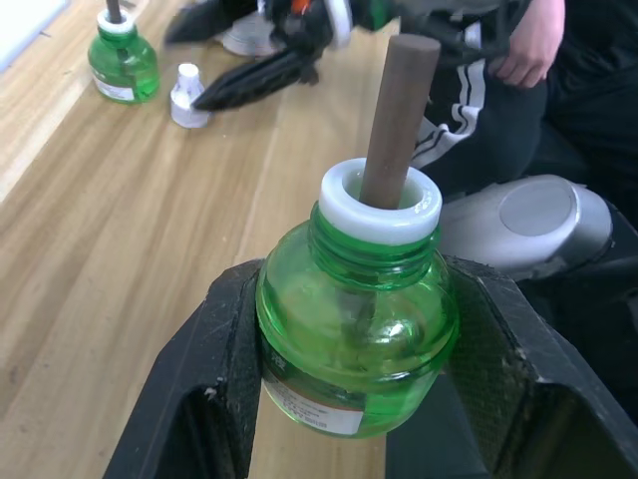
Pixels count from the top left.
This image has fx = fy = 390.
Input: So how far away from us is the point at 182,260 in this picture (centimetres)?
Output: 24.3 cm
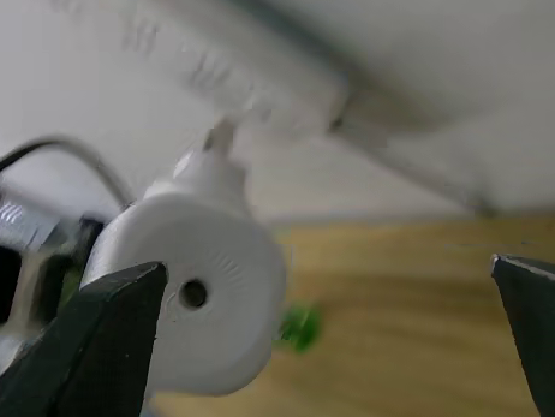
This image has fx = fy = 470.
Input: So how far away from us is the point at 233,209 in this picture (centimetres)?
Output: 14.9 cm
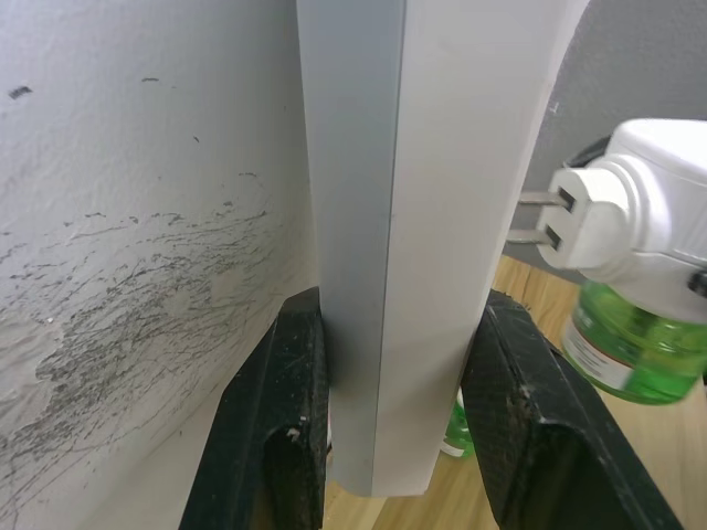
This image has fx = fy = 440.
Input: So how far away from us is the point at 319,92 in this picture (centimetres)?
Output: 5.8 cm
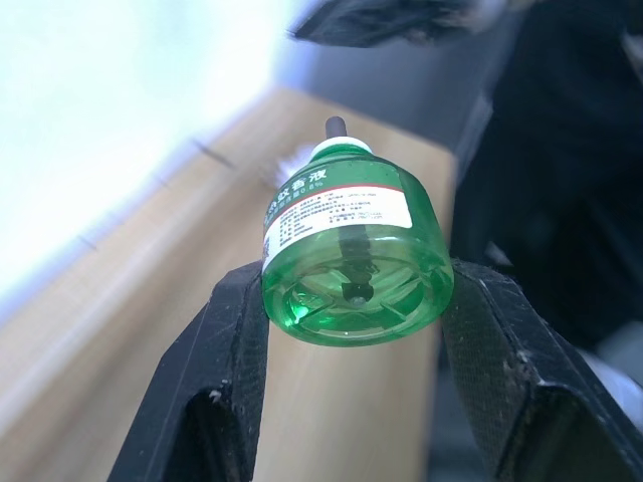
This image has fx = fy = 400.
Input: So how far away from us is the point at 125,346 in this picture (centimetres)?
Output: 28.9 cm
